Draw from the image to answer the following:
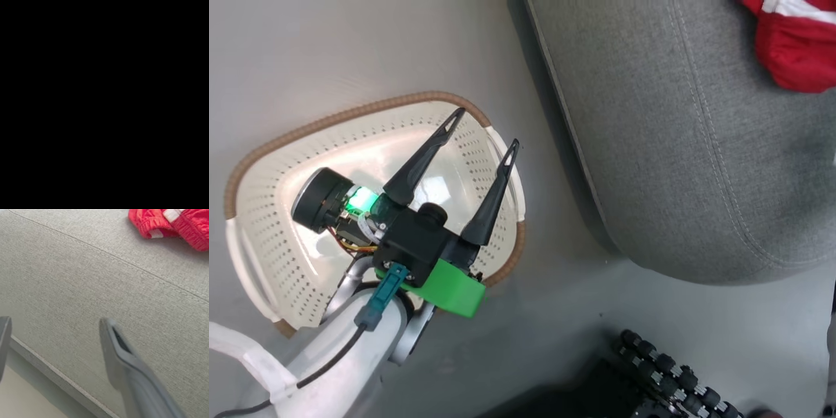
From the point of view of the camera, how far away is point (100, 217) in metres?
0.330

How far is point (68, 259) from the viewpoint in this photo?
295 mm

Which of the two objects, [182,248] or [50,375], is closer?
[182,248]

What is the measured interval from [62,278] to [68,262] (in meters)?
0.022

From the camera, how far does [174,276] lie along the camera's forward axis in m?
0.278

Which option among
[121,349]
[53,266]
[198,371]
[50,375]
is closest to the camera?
[121,349]

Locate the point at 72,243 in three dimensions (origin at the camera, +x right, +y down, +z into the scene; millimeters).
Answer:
(-43, -96, 299)

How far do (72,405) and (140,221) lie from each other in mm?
368

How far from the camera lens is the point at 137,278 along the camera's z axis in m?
0.277

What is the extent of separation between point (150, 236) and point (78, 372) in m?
0.218

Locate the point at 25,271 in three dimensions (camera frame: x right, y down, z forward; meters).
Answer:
(-0.116, -0.064, 0.318)

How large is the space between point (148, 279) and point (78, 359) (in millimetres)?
151

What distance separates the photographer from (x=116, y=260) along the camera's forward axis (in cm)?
28.6

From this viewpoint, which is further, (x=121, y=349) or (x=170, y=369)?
(x=170, y=369)

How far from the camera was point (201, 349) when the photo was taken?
0.262 metres

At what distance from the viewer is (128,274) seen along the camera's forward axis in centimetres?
27.9

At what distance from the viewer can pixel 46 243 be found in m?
0.305

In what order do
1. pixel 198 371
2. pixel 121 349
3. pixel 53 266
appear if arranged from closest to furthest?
pixel 121 349
pixel 198 371
pixel 53 266

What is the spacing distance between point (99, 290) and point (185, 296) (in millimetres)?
95

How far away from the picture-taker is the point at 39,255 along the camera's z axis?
0.306 m

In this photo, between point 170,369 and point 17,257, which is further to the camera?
point 17,257

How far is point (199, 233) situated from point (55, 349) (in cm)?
24.4

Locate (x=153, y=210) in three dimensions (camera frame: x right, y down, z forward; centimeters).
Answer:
(6.0, -12.8, 29.5)
